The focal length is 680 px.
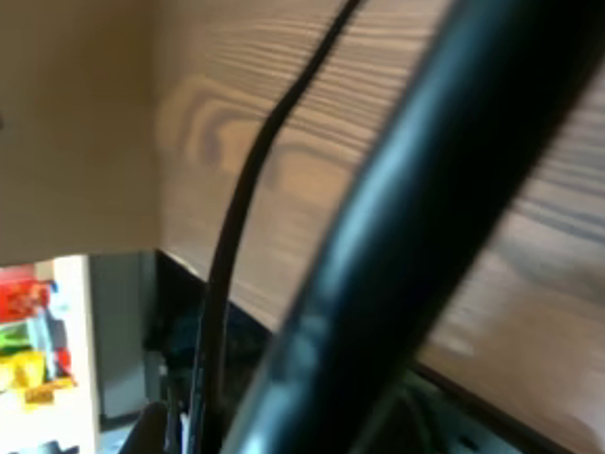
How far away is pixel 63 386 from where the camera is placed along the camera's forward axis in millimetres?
2121

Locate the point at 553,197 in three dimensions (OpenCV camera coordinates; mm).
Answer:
(125, -16, 367)

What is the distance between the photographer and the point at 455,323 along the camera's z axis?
0.445 meters

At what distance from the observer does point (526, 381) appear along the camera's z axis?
1.324ft

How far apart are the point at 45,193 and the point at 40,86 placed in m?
0.136

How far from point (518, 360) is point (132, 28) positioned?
63.7 cm

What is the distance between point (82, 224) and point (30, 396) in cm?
155.1

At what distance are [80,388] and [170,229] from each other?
1.392m

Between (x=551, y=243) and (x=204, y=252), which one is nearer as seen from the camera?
(x=551, y=243)

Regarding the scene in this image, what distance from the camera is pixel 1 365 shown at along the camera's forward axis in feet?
7.293

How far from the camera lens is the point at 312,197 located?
56.6 centimetres

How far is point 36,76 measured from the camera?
2.589 feet

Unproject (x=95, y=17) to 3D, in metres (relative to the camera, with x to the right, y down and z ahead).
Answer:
(-0.259, -0.262, 0.809)

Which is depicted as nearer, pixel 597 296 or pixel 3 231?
pixel 597 296

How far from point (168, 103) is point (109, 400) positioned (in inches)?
67.35

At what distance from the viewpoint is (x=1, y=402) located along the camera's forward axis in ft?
7.373

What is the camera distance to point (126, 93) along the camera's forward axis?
0.851m

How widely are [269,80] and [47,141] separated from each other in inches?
14.21

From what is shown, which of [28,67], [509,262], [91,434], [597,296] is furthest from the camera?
[91,434]

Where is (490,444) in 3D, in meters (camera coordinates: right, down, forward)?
(0.098, 0.116, 0.388)

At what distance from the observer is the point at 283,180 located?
1.980 ft

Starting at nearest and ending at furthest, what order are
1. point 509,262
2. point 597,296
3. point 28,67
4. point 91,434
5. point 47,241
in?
point 597,296 → point 509,262 → point 28,67 → point 47,241 → point 91,434

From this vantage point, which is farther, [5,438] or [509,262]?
[5,438]
